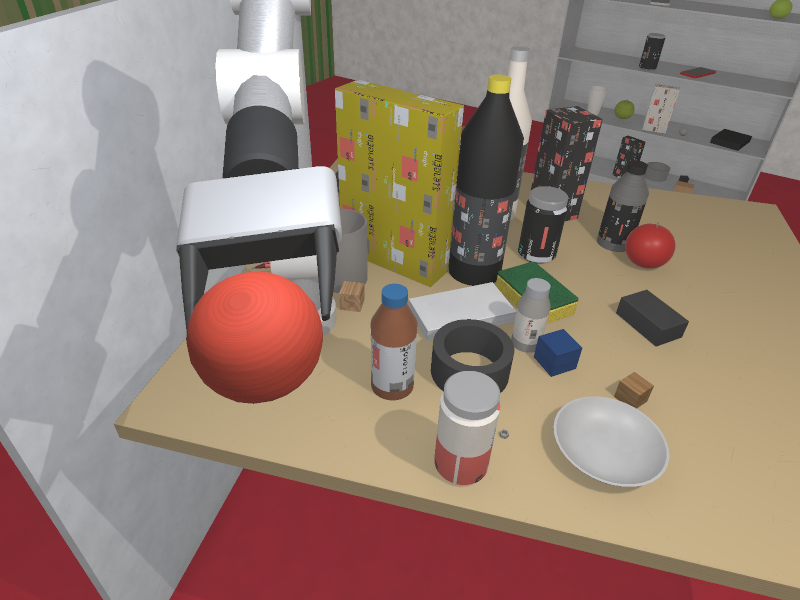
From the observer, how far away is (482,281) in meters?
0.891

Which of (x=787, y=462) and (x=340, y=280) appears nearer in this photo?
(x=787, y=462)

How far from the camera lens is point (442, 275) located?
2.989ft

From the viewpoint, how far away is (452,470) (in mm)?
588

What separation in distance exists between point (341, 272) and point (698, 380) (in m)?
0.519

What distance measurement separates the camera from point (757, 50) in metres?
2.096

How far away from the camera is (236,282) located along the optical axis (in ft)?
1.073

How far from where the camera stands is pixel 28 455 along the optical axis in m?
0.764

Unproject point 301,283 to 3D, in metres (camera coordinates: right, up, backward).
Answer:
(-0.131, 0.022, -0.739)

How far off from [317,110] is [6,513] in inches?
115.64

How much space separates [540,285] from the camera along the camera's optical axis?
2.389 ft

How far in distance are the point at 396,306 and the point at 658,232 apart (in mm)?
525

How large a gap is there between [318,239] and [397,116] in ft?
1.432

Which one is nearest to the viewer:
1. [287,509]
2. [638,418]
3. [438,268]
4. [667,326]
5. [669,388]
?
[638,418]

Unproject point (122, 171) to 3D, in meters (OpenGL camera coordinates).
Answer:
(-0.422, 0.195, -0.848)

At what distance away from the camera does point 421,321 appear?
794 millimetres

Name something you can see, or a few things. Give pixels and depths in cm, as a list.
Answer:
- cube (633, 390): 68.3 cm
- bottle (485, 187): 79.0 cm

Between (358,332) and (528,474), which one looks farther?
(358,332)
